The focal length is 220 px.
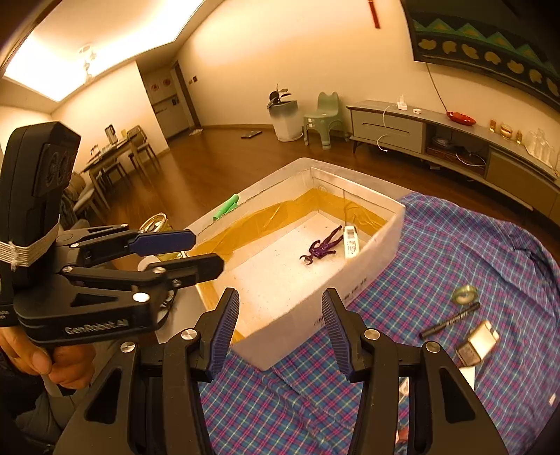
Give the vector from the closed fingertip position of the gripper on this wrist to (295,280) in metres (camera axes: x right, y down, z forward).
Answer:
(0.027, 0.043, 0.256)

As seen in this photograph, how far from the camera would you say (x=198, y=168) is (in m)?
2.422

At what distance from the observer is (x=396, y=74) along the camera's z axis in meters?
1.147

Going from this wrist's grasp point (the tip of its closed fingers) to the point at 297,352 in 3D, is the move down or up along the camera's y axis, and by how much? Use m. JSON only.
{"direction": "down", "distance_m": 0.135}

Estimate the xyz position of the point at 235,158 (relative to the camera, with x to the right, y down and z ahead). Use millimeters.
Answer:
(-504, -904, 2311)

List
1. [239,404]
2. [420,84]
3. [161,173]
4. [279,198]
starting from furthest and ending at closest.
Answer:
[161,173] → [420,84] → [279,198] → [239,404]

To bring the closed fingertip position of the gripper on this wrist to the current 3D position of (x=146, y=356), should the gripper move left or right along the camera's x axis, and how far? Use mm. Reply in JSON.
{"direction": "left", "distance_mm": 54}

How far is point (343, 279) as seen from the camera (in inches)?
9.72

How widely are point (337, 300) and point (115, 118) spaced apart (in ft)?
15.378

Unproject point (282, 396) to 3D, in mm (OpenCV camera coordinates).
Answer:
(3, 207, 225)

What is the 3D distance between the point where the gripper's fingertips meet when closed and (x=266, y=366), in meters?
0.201

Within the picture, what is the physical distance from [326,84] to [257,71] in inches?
44.04

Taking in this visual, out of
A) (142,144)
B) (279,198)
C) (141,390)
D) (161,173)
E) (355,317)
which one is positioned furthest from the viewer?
(142,144)

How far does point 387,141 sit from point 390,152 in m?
0.324

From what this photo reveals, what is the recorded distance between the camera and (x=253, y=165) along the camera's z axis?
2.020 meters

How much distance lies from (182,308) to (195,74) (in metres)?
4.837

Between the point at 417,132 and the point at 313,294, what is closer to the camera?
the point at 313,294

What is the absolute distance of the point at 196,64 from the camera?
3033 millimetres

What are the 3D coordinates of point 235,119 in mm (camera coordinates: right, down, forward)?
(-789, -2103, 3386)

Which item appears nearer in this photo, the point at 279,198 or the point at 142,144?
the point at 279,198

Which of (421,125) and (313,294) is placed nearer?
(313,294)

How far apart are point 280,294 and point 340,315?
28.9cm

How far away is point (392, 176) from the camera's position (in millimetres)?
1371

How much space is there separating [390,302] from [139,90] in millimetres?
4849

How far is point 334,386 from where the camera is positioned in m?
0.236

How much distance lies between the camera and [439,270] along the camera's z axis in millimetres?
318

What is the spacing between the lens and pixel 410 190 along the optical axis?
0.498 meters
